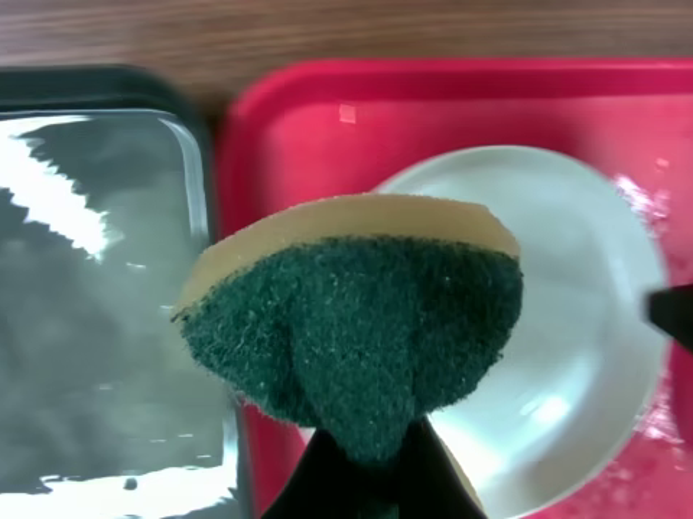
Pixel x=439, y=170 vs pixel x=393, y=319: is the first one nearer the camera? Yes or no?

no

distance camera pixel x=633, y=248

237 millimeters

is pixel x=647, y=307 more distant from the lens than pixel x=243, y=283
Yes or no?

yes

